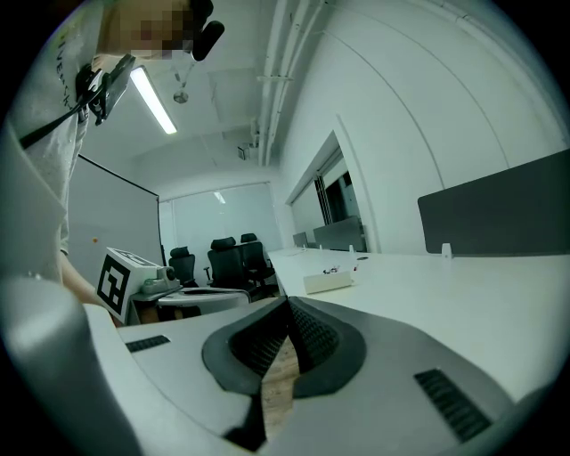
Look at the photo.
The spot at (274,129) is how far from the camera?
roughly 199.2 centimeters
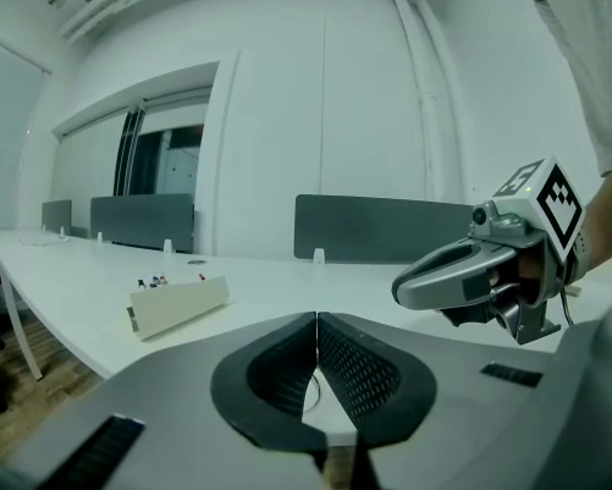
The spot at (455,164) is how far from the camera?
roughly 71.5 centimeters
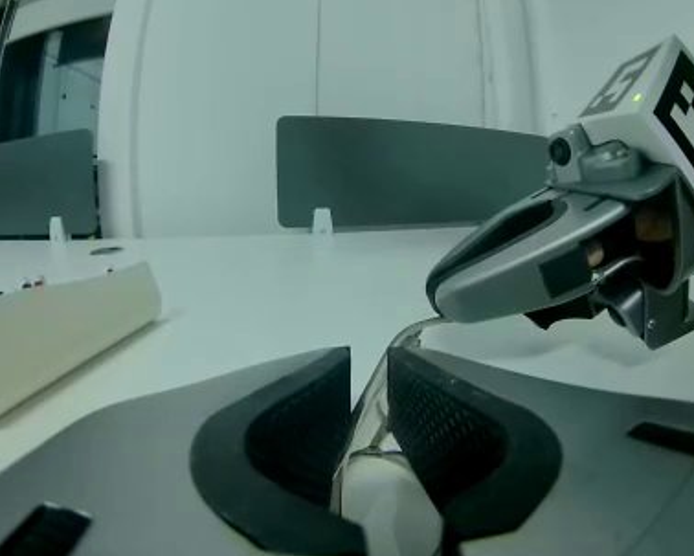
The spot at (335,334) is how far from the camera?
roughly 22.9 centimeters
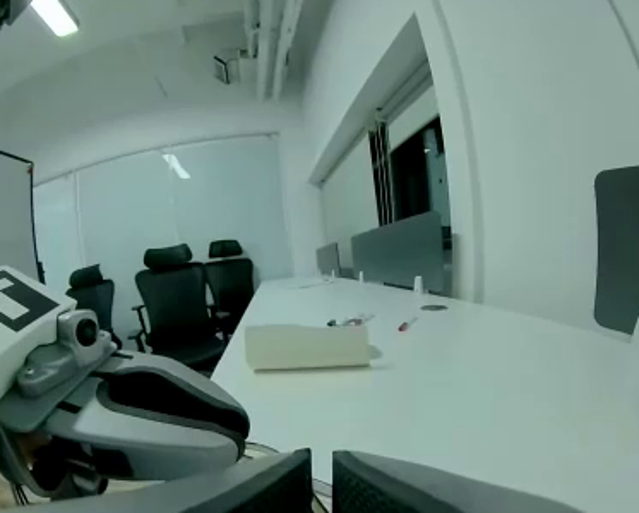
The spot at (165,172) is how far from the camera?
roughly 261.1 centimeters
